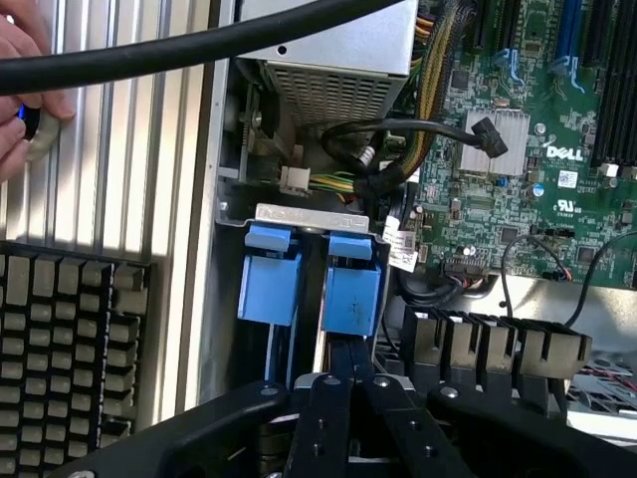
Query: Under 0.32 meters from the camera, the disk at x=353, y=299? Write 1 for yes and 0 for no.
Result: 1
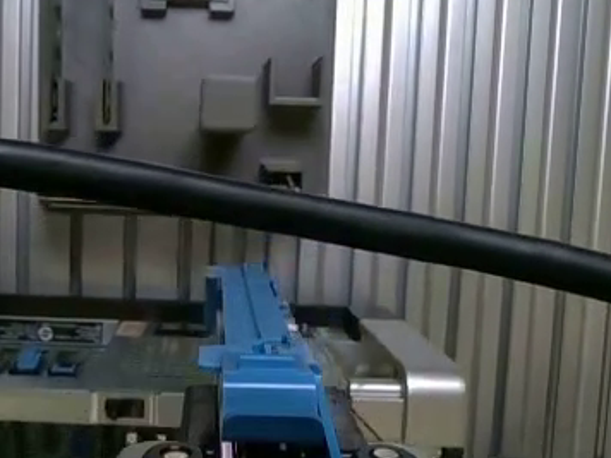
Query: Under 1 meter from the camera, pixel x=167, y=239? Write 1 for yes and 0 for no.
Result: 1
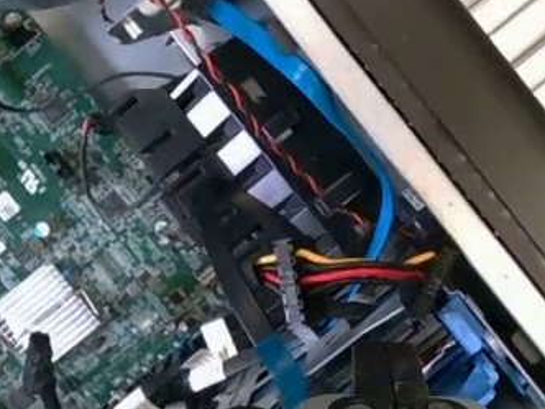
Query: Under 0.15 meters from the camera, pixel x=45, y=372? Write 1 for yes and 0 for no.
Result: 0
